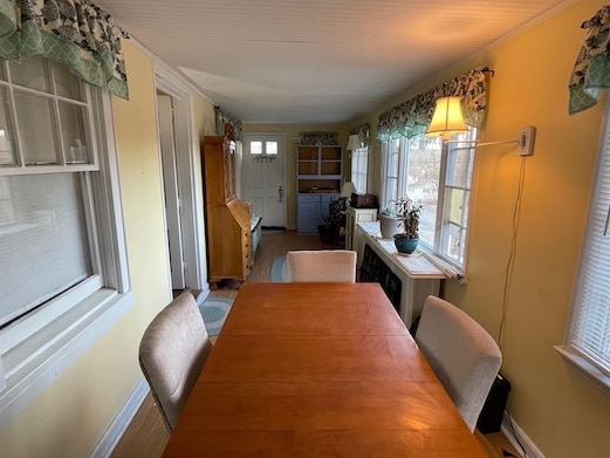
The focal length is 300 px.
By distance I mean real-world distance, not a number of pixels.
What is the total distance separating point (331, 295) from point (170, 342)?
0.88m

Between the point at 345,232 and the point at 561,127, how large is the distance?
12.0 ft

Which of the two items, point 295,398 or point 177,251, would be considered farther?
point 177,251

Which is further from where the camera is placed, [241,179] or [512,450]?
[241,179]

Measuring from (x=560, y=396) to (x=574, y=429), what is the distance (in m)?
0.12

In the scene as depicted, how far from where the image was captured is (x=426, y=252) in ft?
8.75

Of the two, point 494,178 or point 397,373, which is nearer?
point 397,373

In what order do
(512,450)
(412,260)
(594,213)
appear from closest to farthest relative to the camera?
(594,213), (512,450), (412,260)

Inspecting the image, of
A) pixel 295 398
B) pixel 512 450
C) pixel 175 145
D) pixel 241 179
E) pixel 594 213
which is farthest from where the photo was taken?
pixel 241 179

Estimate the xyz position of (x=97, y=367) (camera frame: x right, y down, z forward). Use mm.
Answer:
(-1051, 699, 1573)

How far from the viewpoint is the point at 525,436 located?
1618 millimetres

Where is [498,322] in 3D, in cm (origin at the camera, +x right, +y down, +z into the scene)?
(117, 56, 181)

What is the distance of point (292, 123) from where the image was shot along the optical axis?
5924 mm

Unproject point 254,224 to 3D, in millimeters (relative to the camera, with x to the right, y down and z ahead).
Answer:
(-758, -81, 4570)

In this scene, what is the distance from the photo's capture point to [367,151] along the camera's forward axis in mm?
4984

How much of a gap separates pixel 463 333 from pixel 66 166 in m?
1.86

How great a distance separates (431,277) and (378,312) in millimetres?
852

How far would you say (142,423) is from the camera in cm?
184

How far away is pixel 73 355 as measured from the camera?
1353 millimetres

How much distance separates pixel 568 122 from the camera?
51.7 inches

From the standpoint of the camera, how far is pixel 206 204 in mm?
3486

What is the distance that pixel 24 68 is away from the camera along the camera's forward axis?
1.22 meters

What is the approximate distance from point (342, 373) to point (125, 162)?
1688 millimetres
